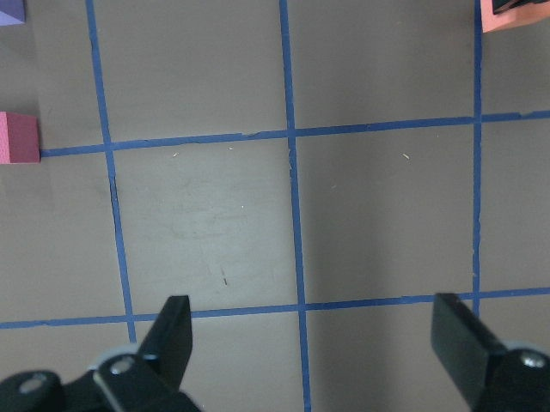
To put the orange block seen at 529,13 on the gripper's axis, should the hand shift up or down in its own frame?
up
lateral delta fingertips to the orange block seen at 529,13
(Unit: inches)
right 7.7 in
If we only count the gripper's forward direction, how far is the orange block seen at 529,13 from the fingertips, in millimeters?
226 mm
